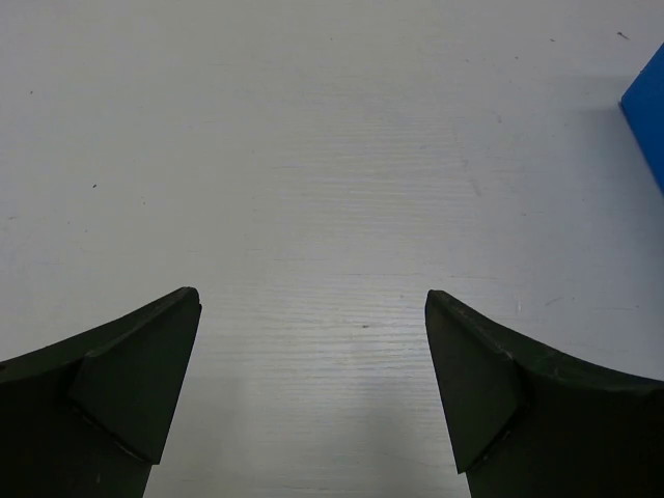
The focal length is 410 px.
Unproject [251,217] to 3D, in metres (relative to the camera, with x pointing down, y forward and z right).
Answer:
(-0.021, 0.242, -0.043)

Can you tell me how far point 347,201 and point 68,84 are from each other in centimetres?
22.8

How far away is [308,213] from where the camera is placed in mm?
243

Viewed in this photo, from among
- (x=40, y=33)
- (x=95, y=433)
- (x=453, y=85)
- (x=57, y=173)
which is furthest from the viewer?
(x=40, y=33)

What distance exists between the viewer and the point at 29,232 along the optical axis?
0.240 m

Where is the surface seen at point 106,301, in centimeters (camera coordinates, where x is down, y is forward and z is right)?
(2.6, 22.0, -11.8)

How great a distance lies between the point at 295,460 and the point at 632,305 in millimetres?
191

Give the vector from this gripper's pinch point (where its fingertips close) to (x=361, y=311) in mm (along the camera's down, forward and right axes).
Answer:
(14, 65, 25)

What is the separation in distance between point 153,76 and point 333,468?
28.7 cm

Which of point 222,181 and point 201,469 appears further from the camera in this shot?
point 222,181

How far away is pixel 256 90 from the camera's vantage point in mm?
289

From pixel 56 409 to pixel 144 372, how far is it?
0.034 meters

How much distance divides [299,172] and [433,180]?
83 mm

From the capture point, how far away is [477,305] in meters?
0.215

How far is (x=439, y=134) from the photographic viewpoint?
0.269 metres

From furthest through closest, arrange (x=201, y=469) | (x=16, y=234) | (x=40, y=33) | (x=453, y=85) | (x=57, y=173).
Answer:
(x=40, y=33)
(x=453, y=85)
(x=57, y=173)
(x=16, y=234)
(x=201, y=469)

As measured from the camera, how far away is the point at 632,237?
9.12 inches

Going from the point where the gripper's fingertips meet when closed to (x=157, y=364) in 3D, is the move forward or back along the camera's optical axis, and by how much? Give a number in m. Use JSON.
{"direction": "back", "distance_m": 0.033}

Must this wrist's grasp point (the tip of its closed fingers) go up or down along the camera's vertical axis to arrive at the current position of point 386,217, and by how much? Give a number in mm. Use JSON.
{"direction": "up", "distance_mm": 38}

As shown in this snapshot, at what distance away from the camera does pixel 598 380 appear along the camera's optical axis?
0.066 metres

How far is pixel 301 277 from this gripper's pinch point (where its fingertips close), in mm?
75

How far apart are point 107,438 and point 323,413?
117 mm

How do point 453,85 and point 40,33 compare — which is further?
point 40,33

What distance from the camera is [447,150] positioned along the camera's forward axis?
10.32 inches

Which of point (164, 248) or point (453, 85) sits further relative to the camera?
point (453, 85)

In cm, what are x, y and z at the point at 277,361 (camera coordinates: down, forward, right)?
(5.4, 20.4, -2.3)

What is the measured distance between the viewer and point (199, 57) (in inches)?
12.07
